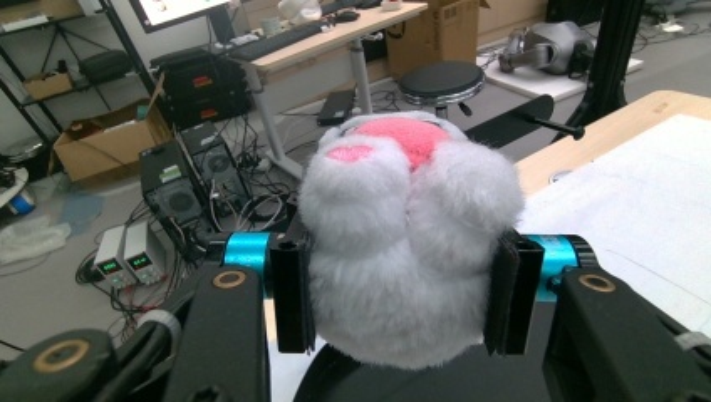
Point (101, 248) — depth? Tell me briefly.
Approximately 1.38 m.

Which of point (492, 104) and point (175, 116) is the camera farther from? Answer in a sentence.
Point (175, 116) is the more distant one.

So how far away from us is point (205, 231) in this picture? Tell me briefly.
Roughly 1.41 m from the viewpoint.

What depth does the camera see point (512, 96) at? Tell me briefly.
Around 2.13 m.

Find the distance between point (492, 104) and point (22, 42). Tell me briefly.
approx 2.85 m

